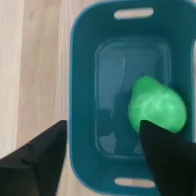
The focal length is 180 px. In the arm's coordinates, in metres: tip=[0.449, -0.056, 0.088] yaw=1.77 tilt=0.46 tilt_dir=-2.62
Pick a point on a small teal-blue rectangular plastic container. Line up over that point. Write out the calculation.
Small teal-blue rectangular plastic container: pixel (82, 85)
Spot straight below the gripper: (110, 123)
Gap right in the image ≈ -0.024 m
Gap up in the image ≈ 0.037 m
Image right, in the arm's axes = (cos(yaw), sin(yaw)) = (cos(1.77), sin(1.77)) = (-0.198, 0.980)
Image up, in the arm's axes = (-sin(yaw), cos(yaw)) = (-0.980, -0.198)
Move = gap right × image right + gap up × image up = -0.024 × (-0.198, 0.980) + 0.037 × (-0.980, -0.198) = (-0.032, -0.031) m
Target = tip + move = (0.449, -0.056) + (-0.032, -0.031) = (0.417, -0.087) m
Length of the move = √((-0.032)² + (-0.031)²) = 0.045 m
Lined up to begin with (within 0.02 m)? 0.045 ≥ 0.02, so no
